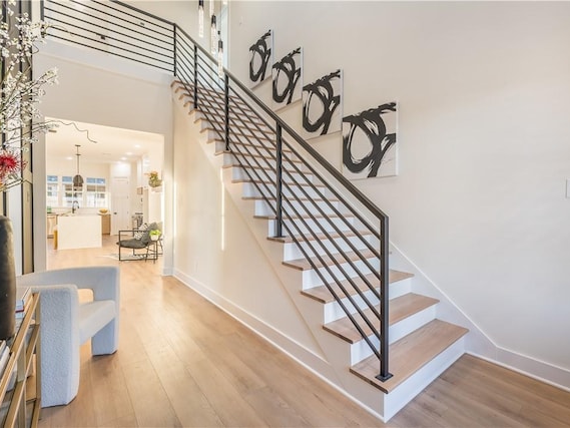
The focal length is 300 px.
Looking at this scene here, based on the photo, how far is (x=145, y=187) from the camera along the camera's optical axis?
9.56 m

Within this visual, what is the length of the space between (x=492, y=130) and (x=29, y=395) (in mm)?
3445

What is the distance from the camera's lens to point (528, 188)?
6.50ft

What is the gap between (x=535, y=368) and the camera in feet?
6.43

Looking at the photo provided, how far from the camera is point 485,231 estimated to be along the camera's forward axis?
2.20m

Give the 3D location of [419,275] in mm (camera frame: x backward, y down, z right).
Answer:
(-2624, 550, 1210)

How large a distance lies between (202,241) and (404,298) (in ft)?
8.00

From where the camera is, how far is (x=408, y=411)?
1661mm

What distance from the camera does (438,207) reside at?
2480 mm

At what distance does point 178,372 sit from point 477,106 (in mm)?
2926

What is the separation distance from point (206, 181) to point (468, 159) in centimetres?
278

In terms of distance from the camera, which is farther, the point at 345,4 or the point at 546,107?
the point at 345,4

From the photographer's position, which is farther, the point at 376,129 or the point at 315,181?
the point at 315,181

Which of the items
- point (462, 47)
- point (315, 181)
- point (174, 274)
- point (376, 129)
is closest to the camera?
point (462, 47)

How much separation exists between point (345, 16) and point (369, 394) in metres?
3.64

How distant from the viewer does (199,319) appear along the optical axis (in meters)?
2.99

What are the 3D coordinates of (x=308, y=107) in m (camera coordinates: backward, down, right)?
(-3.71, -1.34, 0.29)

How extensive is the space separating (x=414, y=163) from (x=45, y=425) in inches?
120

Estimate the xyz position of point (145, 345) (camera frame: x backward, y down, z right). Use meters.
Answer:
(-2.46, 1.07, -1.14)

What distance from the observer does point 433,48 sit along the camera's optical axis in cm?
249

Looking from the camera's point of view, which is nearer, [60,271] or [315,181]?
[60,271]

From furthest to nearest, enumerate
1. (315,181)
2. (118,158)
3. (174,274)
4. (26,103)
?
(118,158) → (174,274) → (315,181) → (26,103)

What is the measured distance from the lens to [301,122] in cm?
386
